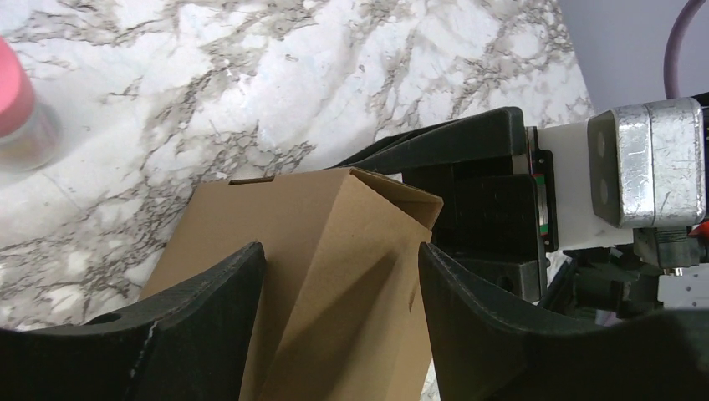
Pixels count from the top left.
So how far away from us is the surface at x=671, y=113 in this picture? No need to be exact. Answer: 5 inches.
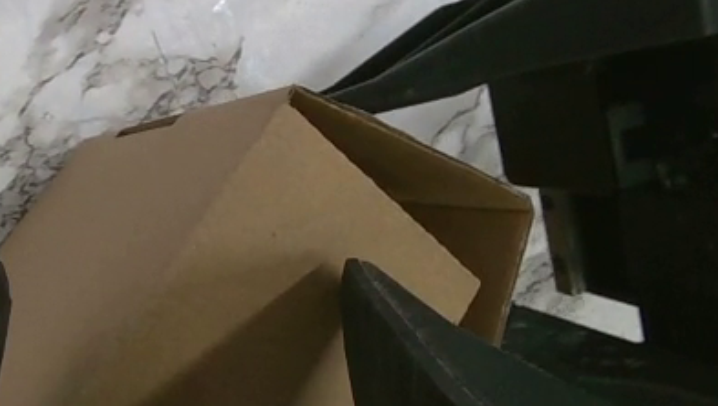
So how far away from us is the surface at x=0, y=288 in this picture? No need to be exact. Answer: 5 inches.
